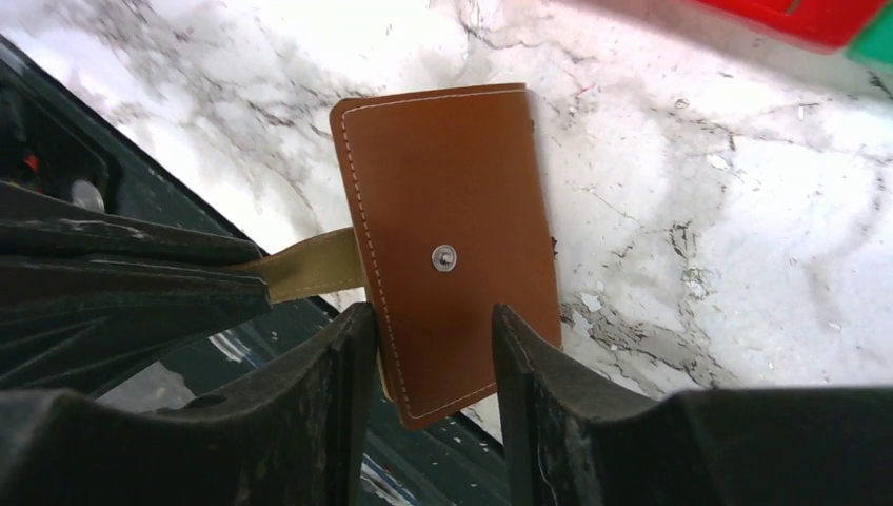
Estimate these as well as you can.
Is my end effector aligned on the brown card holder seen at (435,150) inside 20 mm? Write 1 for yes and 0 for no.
0

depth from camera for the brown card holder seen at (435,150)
149 mm

